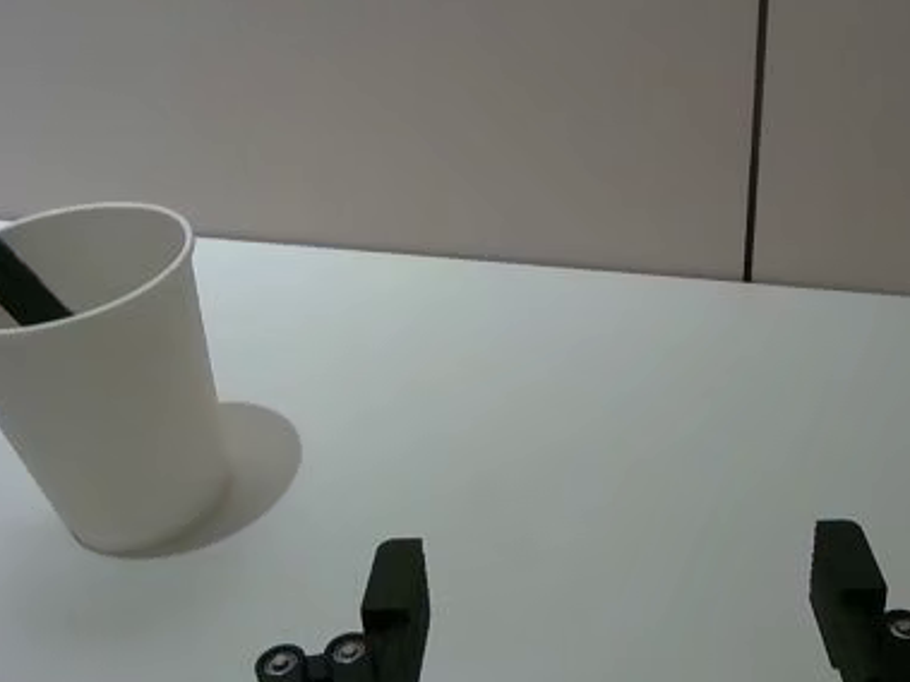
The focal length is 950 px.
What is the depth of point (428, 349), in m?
0.468
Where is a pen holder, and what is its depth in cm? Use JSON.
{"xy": [99, 395], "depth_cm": 31.5}
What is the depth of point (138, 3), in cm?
49.2
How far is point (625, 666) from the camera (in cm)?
31.9
